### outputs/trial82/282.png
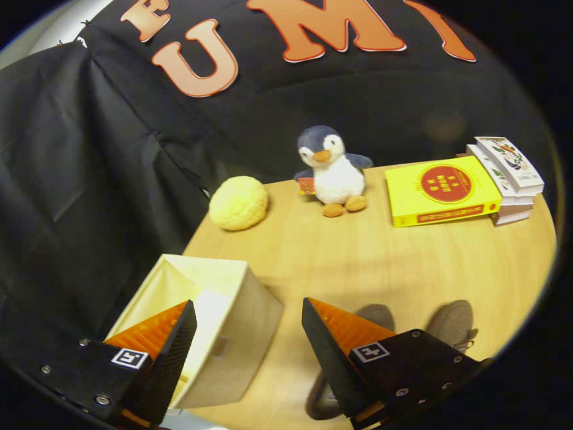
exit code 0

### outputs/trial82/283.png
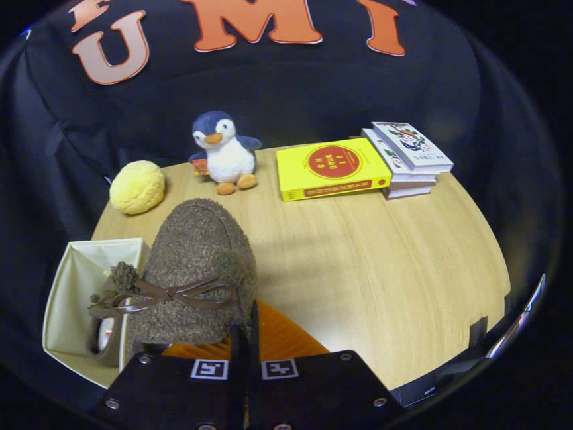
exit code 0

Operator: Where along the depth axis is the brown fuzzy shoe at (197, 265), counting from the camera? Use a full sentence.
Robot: Along the camera's viewing axis, the brown fuzzy shoe at (197, 265) is 122 millimetres out.
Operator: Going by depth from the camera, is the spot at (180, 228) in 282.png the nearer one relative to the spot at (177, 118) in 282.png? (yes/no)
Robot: No.
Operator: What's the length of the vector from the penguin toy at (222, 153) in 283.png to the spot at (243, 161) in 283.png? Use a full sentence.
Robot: The spot at (243, 161) in 283.png lies at a distance from the penguin toy at (222, 153) in 283.png of about 56 millimetres.
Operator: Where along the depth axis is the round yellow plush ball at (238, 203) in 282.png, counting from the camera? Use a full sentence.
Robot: The camera is separated from the round yellow plush ball at (238, 203) in 282.png by 520 millimetres.
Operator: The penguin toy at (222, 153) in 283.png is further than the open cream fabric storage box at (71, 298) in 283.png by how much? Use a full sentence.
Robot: From the camera, the penguin toy at (222, 153) in 283.png is more distant than the open cream fabric storage box at (71, 298) in 283.png by 260 millimetres.
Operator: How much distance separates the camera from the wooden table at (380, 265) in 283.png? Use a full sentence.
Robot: The wooden table at (380, 265) in 283.png is at a depth of 392 millimetres.
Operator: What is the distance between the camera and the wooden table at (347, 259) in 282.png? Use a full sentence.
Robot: Relative to the camera, the wooden table at (347, 259) in 282.png sits at a depth of 416 millimetres.
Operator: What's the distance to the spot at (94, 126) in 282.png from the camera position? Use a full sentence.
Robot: The picture puts the spot at (94, 126) in 282.png at a depth of 547 millimetres.
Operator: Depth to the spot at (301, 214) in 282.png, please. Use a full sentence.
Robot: The spot at (301, 214) in 282.png has a depth from the camera of 560 millimetres.
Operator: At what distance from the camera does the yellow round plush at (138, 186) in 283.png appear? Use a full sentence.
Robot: In camera coordinates, the yellow round plush at (138, 186) in 283.png has a depth of 439 millimetres.
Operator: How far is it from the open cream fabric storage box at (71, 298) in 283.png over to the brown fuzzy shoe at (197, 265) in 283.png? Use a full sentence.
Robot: The real-world distance between the open cream fabric storage box at (71, 298) in 283.png and the brown fuzzy shoe at (197, 265) in 283.png is approximately 373 millimetres.
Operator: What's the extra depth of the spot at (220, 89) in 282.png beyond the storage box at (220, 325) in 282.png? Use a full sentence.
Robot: Behind the storage box at (220, 325) in 282.png, at a greater camera distance, sits the spot at (220, 89) in 282.png, by 364 millimetres.
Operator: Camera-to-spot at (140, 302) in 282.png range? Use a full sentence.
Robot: The picture puts the spot at (140, 302) in 282.png at a depth of 295 millimetres.
